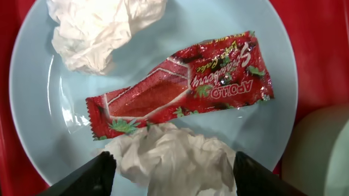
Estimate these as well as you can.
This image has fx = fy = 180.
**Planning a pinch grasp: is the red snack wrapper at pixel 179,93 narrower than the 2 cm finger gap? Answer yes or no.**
no

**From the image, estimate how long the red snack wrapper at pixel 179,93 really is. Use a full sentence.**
The longest side of the red snack wrapper at pixel 179,93 is approximately 13.2 cm.

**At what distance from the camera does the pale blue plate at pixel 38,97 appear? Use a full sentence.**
The distance from the camera to the pale blue plate at pixel 38,97 comes out to 10.9 cm.

